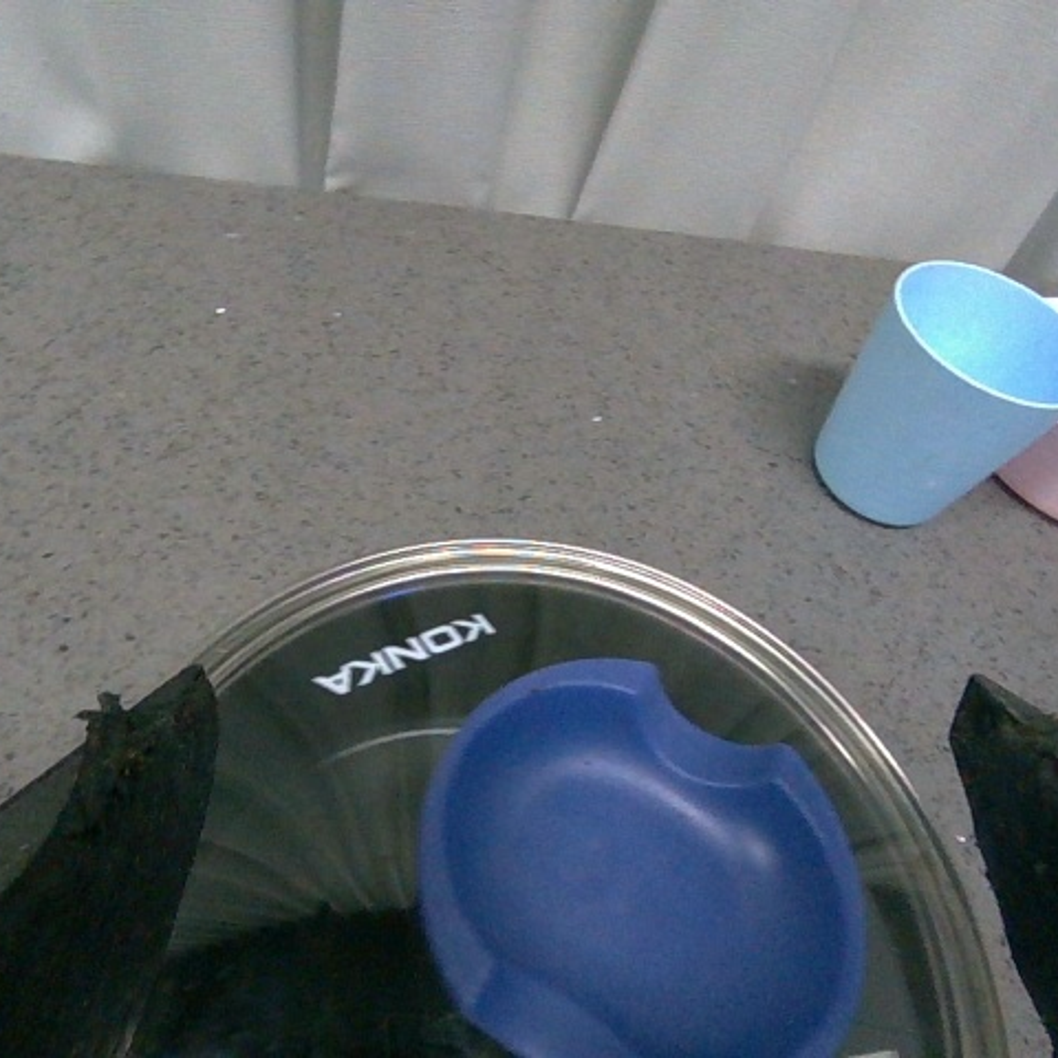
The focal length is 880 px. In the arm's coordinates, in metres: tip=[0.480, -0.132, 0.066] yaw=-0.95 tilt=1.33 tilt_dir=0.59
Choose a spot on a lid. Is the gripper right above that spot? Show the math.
Lid: pixel (355, 673)
Where the gripper would land: (539, 812)
Error right in the picture ≈ -0.028 m
Error up in the picture ≈ 0.050 m
Picture right, in the arm's axes = (cos(yaw), sin(yaw)) = (cos(-0.95), sin(-0.95)) = (0.582, -0.813)
Picture up, in the arm's axes = (-sin(yaw), cos(yaw)) = (0.813, 0.582)
Move = error right × picture right + error up × picture up = -0.028 × (0.582, -0.813) + 0.050 × (0.813, 0.582) = (0.024, 0.052) m
New position = tip + move = (0.480, -0.132) + (0.024, 0.052) = (0.504, -0.080) m
Distance to move = √(0.024² + 0.052²) = 0.057 m
Lined up (within 0.02 m)? 0.057 ≥ 0.02, so no
